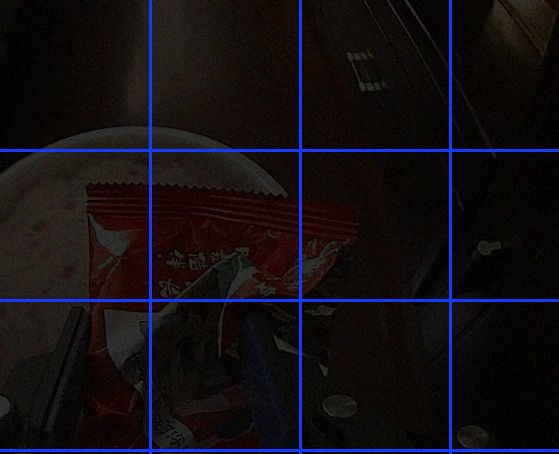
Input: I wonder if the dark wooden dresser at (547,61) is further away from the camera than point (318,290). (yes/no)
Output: Yes
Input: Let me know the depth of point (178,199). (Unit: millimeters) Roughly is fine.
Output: Approx. 141 millimetres
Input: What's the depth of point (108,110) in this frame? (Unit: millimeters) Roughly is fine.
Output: Approx. 885 millimetres
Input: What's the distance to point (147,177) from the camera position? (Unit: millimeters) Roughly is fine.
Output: Approx. 280 millimetres
